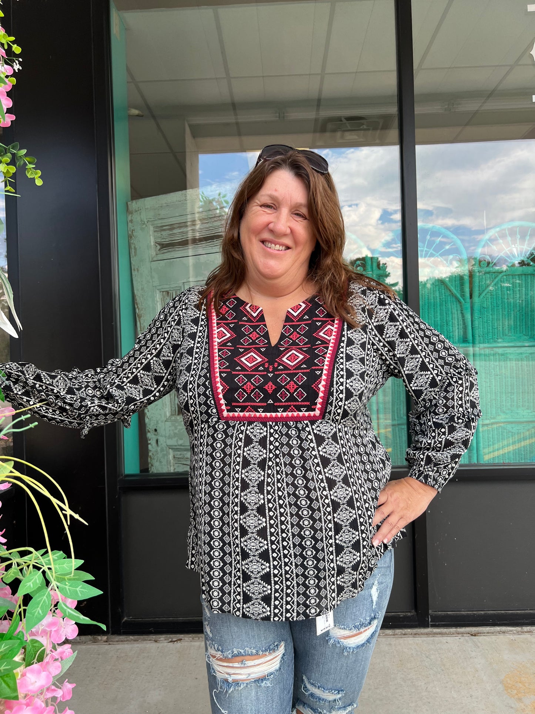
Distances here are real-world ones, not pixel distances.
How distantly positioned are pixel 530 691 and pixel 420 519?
0.82 meters

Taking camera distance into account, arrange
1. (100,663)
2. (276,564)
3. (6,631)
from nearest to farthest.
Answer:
(6,631)
(276,564)
(100,663)

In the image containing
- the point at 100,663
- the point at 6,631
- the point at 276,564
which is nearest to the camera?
the point at 6,631

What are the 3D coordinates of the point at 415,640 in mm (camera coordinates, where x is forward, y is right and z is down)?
(2805, 715, 1364)

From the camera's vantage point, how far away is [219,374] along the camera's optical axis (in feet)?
4.55

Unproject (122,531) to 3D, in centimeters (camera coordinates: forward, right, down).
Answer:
(293, -73, 88)

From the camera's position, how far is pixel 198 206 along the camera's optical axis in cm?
313

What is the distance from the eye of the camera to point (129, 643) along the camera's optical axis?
2.84m

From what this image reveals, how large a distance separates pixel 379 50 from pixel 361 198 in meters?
0.77

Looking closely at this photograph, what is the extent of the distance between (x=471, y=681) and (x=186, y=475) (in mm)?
1586

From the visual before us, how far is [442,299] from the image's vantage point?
3088 millimetres

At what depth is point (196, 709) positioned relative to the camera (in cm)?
236

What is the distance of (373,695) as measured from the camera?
2422 mm

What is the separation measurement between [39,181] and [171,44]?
2387mm

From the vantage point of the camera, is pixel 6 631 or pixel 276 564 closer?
pixel 6 631

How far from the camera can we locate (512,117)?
3.11 metres

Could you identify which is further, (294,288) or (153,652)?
(153,652)

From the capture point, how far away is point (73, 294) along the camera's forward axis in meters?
2.83

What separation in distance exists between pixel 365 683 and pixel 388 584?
136 cm

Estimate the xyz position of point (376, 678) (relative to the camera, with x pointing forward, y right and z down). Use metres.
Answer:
(2.52, 0.47, 1.39)

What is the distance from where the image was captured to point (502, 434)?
309 centimetres

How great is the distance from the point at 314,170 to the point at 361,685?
130 cm
